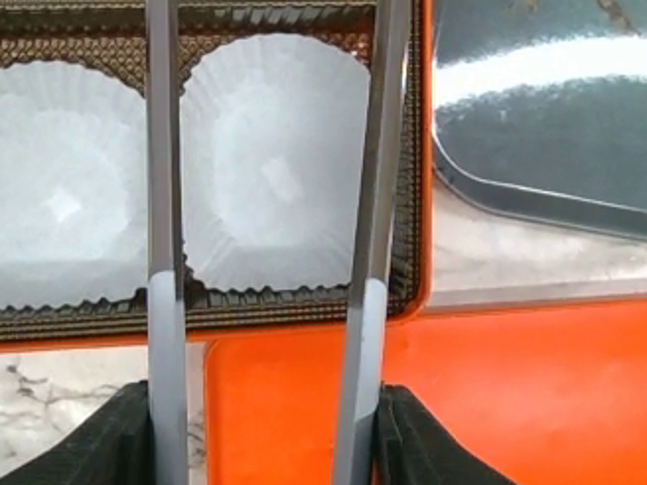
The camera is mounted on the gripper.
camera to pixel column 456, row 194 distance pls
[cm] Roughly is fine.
29
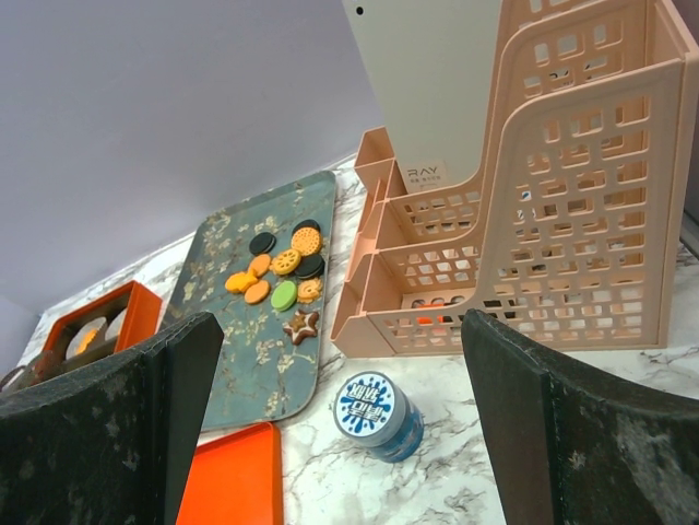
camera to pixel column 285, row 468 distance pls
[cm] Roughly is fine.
46
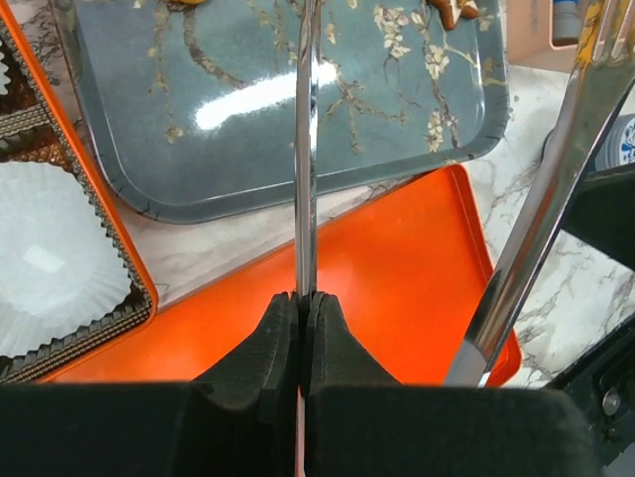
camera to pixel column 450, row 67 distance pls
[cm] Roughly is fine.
35
